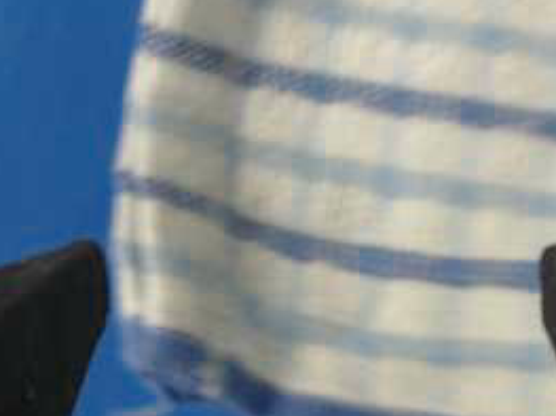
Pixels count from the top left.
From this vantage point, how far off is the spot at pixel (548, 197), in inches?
Approx. 8.4 in.
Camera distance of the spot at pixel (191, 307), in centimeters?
Approx. 19.4 cm.
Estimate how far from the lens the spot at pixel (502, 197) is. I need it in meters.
Approx. 0.213 m.
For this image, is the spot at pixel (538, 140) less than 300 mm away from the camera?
Yep.
